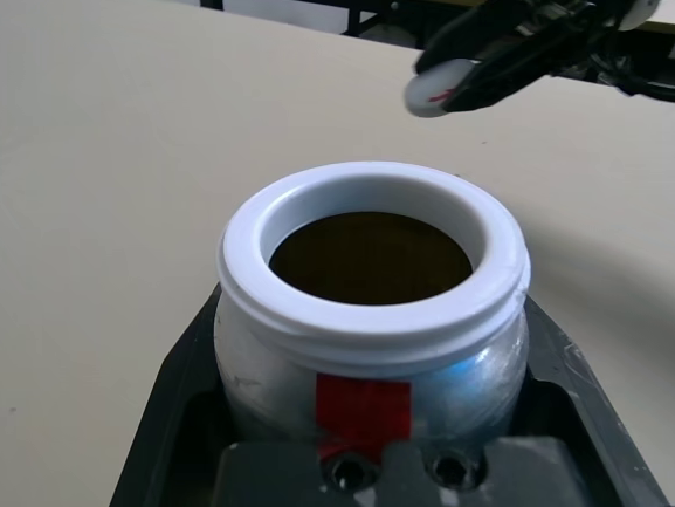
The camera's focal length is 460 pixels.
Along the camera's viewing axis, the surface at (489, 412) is 7.2 centimetres out.
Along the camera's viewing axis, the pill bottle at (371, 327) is 6.1 centimetres out.
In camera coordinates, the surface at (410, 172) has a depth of 9.1 centimetres.
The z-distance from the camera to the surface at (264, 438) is 7.5 centimetres.
